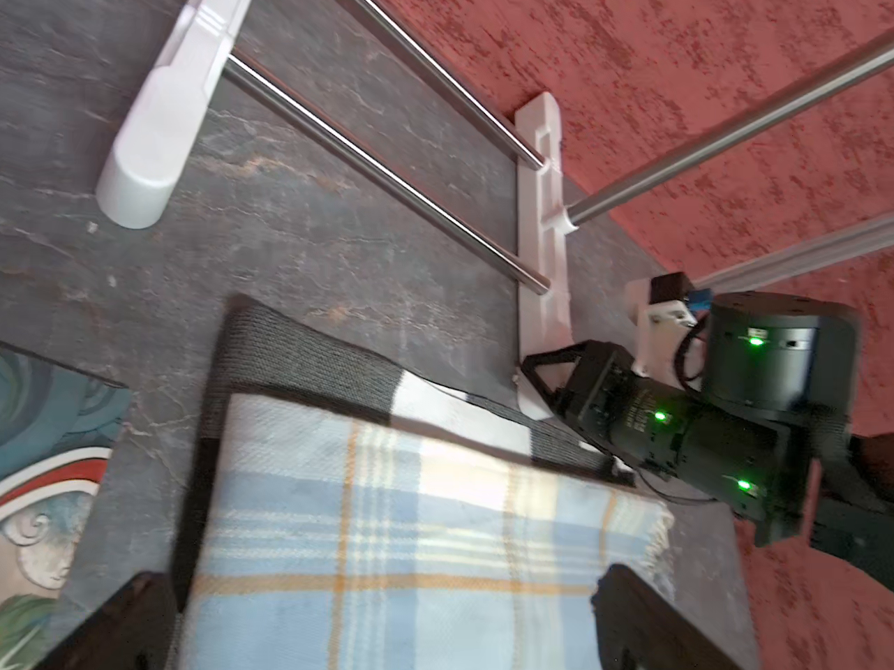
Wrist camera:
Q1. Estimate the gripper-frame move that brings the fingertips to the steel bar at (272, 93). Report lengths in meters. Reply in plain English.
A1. The fingertips need to go 0.080 m left, 0.073 m up and 0.318 m forward.

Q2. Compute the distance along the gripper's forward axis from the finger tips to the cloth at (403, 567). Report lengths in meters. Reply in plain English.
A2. That'd be 0.124 m.

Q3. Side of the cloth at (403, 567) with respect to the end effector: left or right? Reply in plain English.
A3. For the cloth at (403, 567), it's right.

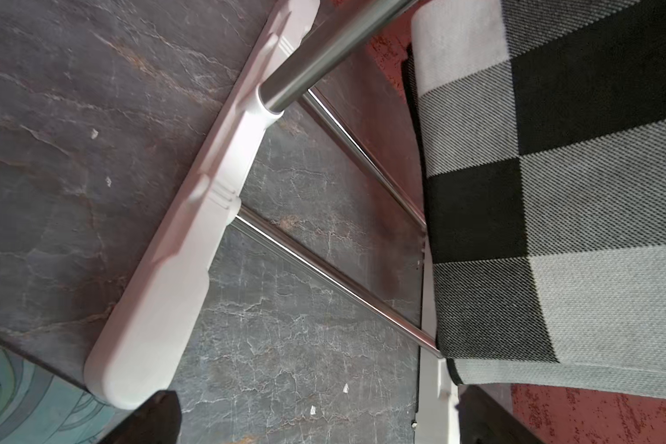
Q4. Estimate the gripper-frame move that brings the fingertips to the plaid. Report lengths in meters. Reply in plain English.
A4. The fingertips need to go 0.188 m right, 0.087 m up and 0.174 m forward.

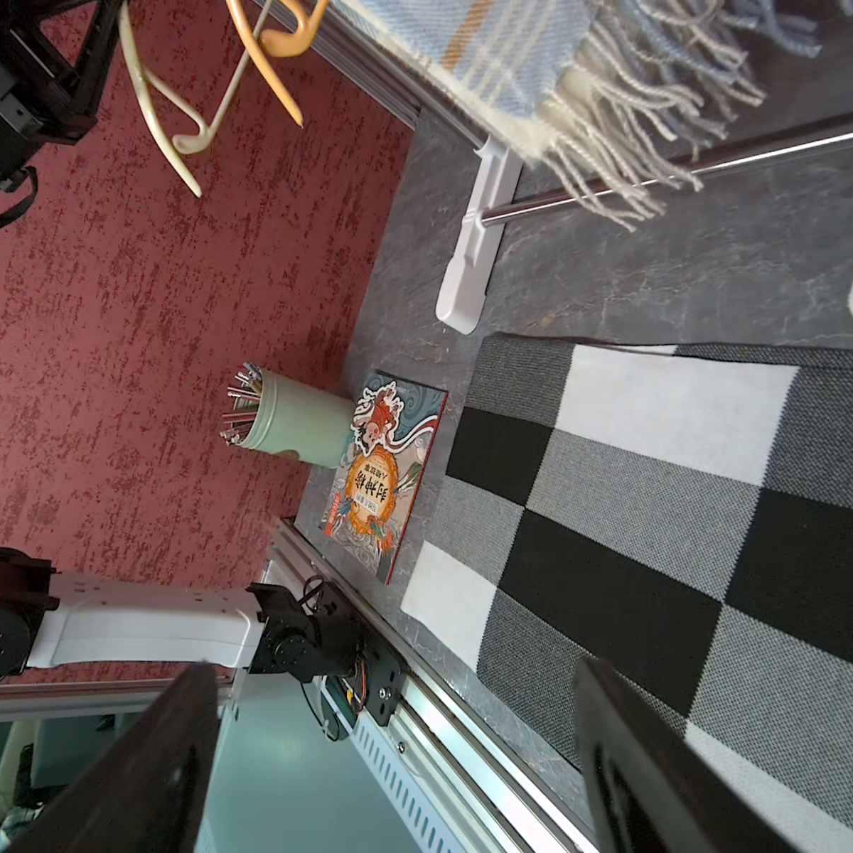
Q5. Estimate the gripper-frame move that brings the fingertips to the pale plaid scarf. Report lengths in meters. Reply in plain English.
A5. The fingertips need to go 0.107 m right, 0.125 m up and 0.248 m forward.

